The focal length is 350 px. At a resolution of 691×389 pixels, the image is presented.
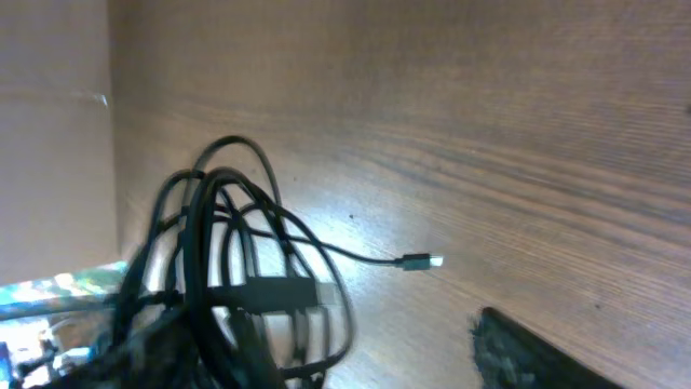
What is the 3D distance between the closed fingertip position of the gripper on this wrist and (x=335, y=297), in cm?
26.5

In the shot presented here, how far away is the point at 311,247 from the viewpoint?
1.204 ft

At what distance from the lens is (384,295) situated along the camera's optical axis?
30.7 centimetres

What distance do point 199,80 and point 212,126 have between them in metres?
0.073

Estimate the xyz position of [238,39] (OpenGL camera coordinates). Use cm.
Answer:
(-12.6, 18.6, -42.0)

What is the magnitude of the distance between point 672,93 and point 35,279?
107.1 centimetres

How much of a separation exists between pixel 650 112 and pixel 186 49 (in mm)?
545

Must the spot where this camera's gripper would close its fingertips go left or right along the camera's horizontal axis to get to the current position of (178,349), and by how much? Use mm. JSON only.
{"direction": "left", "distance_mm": 37}

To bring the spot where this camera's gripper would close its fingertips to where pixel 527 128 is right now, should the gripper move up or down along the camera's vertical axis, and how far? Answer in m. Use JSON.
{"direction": "up", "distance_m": 0.075}

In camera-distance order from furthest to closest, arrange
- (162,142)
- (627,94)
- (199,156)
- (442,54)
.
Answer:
1. (162,142)
2. (199,156)
3. (442,54)
4. (627,94)

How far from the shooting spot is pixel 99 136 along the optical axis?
794mm

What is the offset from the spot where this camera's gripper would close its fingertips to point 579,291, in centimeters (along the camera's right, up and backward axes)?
(14.0, -2.2, -11.0)

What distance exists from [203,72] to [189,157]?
5.27 inches

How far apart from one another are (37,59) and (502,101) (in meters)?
0.871

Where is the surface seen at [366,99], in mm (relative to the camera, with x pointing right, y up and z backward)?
(20, 80, -297)

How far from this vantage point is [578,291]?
20.5 cm

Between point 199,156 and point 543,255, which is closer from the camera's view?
point 543,255

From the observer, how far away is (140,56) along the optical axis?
648 millimetres

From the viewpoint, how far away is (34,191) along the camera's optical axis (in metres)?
0.737

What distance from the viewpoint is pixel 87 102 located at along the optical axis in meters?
0.761

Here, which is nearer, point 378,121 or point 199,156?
point 378,121

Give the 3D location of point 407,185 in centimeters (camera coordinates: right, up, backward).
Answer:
(5.2, 0.7, -27.9)

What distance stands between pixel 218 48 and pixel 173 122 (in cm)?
18.3

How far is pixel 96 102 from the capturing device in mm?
774

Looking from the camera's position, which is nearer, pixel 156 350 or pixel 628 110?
pixel 156 350

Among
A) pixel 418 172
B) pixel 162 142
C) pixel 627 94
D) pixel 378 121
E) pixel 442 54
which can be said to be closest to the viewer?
pixel 627 94

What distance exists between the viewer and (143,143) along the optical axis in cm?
68.7
